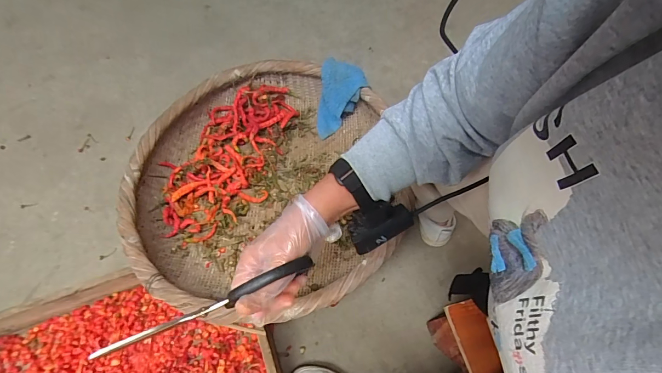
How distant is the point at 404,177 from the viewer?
353 mm

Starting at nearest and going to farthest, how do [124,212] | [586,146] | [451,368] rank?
[586,146] < [124,212] < [451,368]

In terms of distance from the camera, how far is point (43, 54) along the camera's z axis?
999 millimetres

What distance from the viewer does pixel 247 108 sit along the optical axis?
2.482ft

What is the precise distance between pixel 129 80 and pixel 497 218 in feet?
3.569

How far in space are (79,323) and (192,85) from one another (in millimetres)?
698

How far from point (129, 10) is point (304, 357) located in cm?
123.9

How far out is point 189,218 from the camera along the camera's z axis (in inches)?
25.82

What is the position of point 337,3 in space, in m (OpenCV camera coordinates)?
(0.021, -0.621, 1.142)

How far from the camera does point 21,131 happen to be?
0.880 m

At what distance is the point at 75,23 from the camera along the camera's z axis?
42.41 inches

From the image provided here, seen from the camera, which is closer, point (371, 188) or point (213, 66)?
point (371, 188)

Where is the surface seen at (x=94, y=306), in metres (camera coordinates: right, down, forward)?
(-0.454, 0.231, 0.645)

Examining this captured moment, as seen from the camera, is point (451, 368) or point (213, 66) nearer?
point (451, 368)

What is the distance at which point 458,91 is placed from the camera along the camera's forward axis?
31.6 cm

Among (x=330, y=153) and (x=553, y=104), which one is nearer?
(x=553, y=104)

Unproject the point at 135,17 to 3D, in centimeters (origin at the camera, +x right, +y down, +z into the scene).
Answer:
(-67.0, -57.6, 115.0)

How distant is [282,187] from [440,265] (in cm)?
39.0

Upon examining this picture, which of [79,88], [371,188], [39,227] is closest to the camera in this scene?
[371,188]

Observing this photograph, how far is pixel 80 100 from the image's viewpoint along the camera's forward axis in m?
0.945

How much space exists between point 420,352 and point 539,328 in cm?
52.8

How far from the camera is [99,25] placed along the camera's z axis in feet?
3.582

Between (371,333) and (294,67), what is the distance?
1.919 ft
